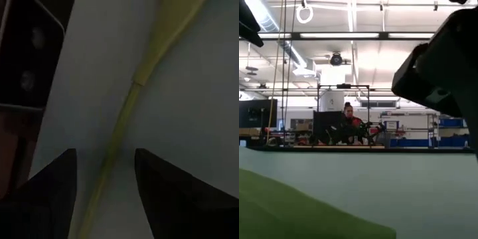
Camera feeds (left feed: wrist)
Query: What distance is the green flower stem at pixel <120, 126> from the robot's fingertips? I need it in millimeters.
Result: 17mm.
